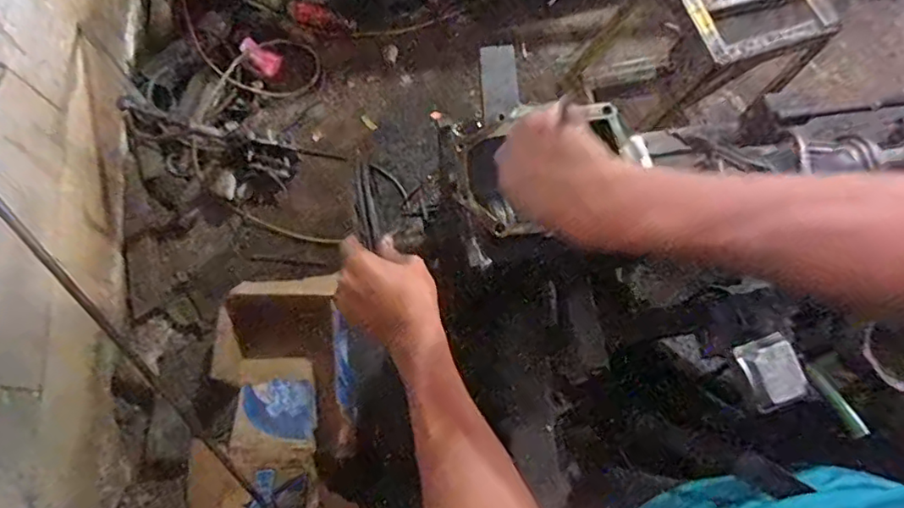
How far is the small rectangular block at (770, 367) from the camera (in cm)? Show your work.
Edge pixels: (758, 339), (786, 403)
True span ≈ 9.1 cm
Span in pixels = √((786 − 758)² + (403 − 339)²) = 70 px
Focal length ≈ 580 px
Depth = focal length × true span / span in pixels = 580 × 9.1 / 70 = 75.4 cm
